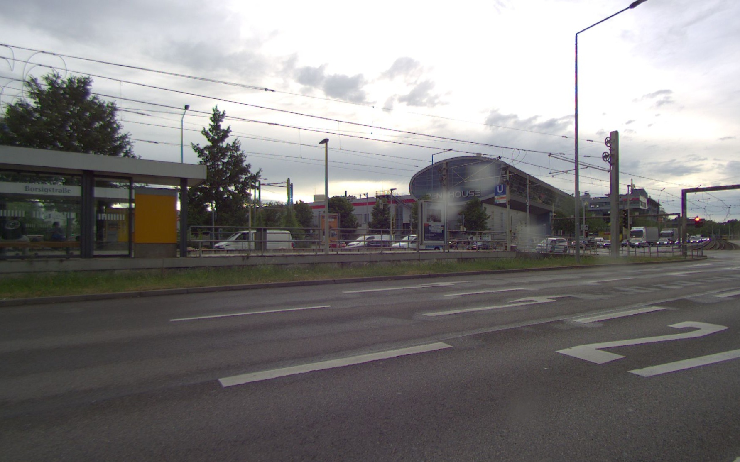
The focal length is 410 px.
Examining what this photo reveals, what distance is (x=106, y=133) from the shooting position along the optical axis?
2981 cm

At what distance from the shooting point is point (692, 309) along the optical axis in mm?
7999

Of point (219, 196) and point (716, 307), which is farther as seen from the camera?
point (219, 196)

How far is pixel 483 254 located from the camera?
1914 cm

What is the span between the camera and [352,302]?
8299mm

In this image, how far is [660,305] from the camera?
834 cm

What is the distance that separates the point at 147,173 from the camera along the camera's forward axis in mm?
12005

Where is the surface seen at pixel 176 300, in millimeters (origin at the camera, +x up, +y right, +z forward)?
(-1364, -3939, 8310)

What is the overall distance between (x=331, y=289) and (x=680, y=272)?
526 inches

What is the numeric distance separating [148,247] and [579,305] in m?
11.3

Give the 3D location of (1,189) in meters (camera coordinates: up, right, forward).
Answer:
(1.57, -14.56, 16.14)

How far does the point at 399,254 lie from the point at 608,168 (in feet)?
51.6

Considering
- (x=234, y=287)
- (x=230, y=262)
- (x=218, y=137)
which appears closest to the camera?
(x=234, y=287)

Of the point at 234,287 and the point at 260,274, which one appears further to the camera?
the point at 260,274

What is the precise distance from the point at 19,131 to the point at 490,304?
32.1 m

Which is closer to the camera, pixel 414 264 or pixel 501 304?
pixel 501 304

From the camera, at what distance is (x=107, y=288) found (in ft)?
29.9

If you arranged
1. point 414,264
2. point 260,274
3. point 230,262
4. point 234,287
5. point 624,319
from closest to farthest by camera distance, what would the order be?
point 624,319 < point 234,287 < point 260,274 < point 230,262 < point 414,264

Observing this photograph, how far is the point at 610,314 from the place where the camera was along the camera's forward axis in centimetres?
732

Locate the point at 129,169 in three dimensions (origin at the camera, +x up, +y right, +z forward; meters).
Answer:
(1.64, -6.66, 11.34)

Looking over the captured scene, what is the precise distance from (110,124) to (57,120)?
10.1 feet

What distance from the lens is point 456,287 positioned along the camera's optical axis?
10581mm

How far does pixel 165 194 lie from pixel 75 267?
3.07 m
